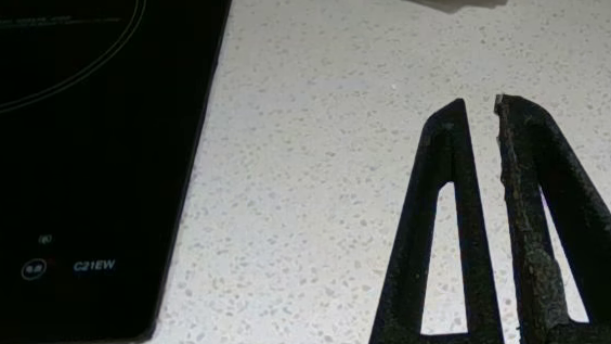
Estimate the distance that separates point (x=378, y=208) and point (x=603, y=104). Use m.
The vector from point (x=378, y=208) to point (x=603, y=104) has a length of 0.157m.

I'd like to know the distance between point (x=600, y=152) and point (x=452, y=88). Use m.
The actual distance between point (x=600, y=152) and point (x=452, y=88) is close to 0.104m.

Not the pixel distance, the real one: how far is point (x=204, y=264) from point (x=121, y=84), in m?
Point (x=204, y=264) and point (x=121, y=84) sit about 0.161m from each other.

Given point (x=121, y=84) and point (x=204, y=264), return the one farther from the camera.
Between point (x=121, y=84) and point (x=204, y=264), the one lying at greater depth is point (x=121, y=84).

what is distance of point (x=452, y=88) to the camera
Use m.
By my estimate, point (x=452, y=88) is 0.440m from the camera.

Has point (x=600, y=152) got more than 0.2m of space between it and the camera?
yes

